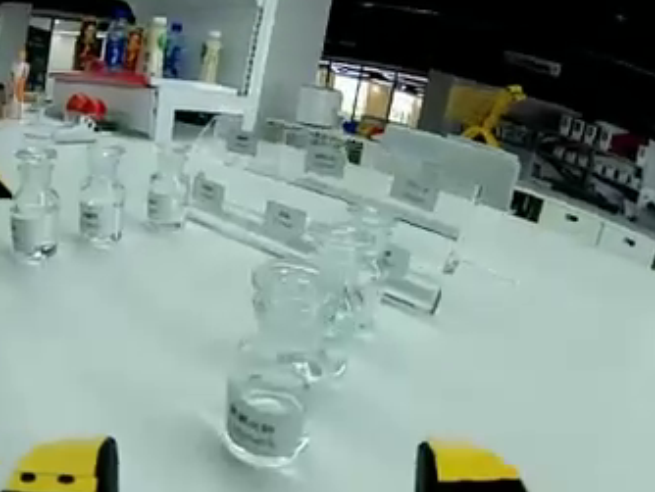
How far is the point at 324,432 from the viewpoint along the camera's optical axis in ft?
0.678

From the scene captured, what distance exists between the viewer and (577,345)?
37.9cm

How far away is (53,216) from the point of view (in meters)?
0.297

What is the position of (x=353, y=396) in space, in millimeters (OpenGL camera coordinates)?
(18, -92, -242)

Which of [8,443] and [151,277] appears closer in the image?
[8,443]

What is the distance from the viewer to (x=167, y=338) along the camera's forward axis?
24.9 centimetres

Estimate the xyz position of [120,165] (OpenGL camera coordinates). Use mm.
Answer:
(-365, 146, -661)

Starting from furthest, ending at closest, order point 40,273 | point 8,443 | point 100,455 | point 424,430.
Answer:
point 40,273 > point 424,430 > point 8,443 > point 100,455

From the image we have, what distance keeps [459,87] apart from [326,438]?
2815 millimetres

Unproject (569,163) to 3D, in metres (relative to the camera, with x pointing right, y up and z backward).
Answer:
(3.201, 1.051, -4.679)

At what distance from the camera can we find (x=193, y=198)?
47.9 centimetres

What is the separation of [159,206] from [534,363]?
399 millimetres

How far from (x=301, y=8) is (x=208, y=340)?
11.525 feet

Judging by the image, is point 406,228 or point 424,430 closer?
point 424,430

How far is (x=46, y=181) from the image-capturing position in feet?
0.930

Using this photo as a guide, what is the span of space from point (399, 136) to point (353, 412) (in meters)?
1.125

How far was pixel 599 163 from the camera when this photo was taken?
4.485 m

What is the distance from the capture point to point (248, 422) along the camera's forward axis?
0.542ft

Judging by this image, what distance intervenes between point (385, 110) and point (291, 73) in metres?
2.368

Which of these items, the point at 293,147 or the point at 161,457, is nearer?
the point at 161,457

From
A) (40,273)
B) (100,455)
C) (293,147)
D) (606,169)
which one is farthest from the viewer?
(606,169)

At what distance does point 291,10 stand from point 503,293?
3236 millimetres

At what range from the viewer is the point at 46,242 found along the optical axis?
293 mm
